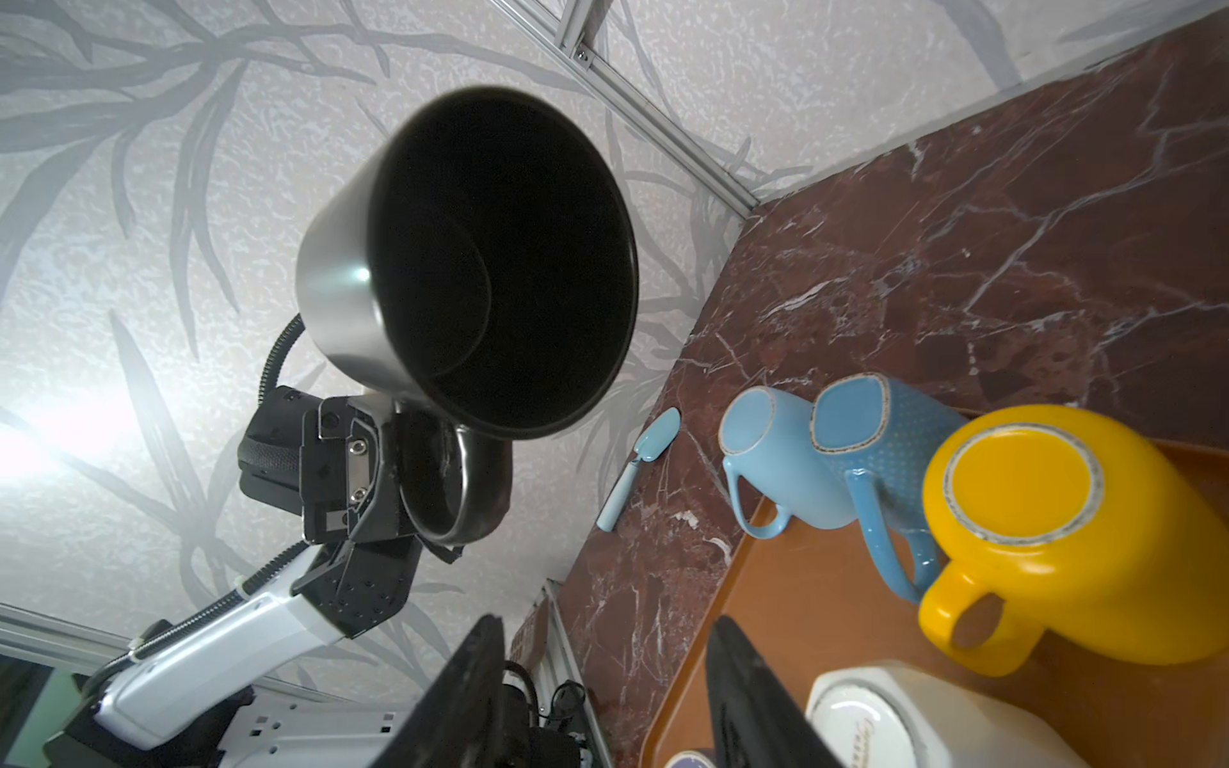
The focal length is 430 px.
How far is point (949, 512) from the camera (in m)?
0.196
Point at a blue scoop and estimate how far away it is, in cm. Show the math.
Location: (659, 436)
Opposite edges: (597, 525), (676, 409)
Apparent size = √((676 - 597)² + (525 - 409)²) = 140 px
Real size ≈ 20.4 cm
Depth = focal length × real size / apparent size = 430 × 20.4 / 140 = 62.7 cm
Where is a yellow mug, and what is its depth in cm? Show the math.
Location: (1069, 521)
Opposite edges: (1074, 408), (1074, 642)
Apparent size = 642 - 408 = 234 px
Real size ≈ 9.4 cm
Depth = focal length × real size / apparent size = 430 × 9.4 / 234 = 17.3 cm
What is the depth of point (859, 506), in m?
0.249
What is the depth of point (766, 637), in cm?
35.5
